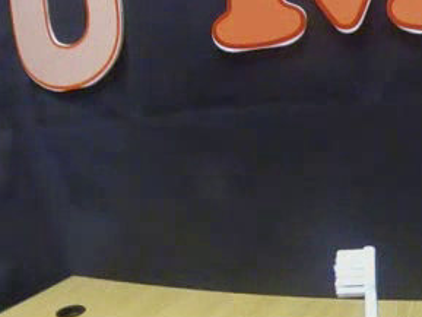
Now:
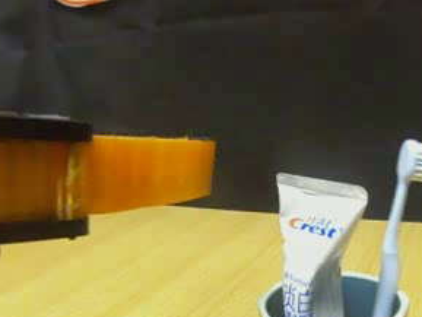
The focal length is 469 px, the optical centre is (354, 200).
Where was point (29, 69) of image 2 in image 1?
[18, 154]
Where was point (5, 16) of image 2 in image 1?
out of view
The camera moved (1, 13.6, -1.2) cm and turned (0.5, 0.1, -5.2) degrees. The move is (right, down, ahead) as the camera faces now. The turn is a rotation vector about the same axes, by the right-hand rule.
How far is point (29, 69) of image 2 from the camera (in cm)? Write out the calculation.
In image 1: (18, 154)
Lens distortion: too large to triangulate
Depth by eye ~ 72.5 cm
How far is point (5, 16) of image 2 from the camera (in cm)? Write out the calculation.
In image 1: out of view, so can't triangulate
Depth by eye ~ 67.3 cm
